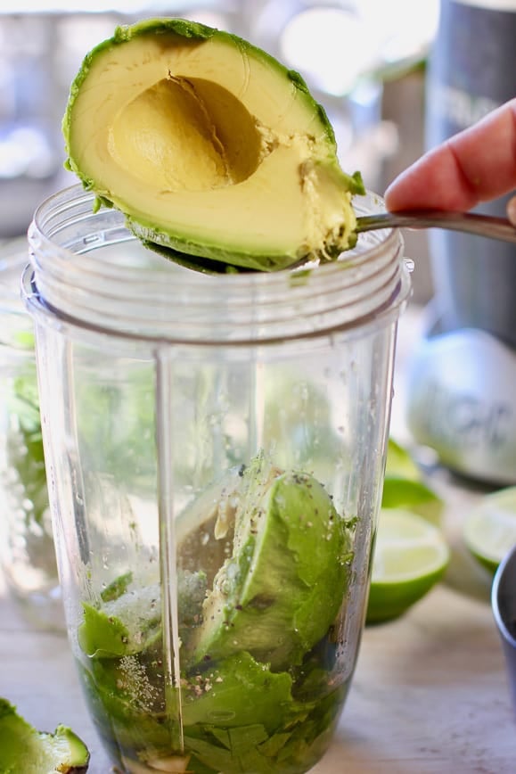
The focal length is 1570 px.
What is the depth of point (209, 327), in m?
0.403
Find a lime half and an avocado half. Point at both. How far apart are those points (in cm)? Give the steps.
Lime half: pixel (404, 563), depth ≈ 54.3 cm
Avocado half: pixel (209, 147), depth ≈ 43.3 cm
Difference across the image ≈ 14.2 cm
Depth difference = 54.3 - 43.3 = 11.0 cm
Total distance = sqrt(difference across the image^2 + depth difference^2) = sqrt(14.2^2 + 11.0^2) = 18.0 cm
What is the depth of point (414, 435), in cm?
66.2
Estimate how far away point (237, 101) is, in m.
0.416
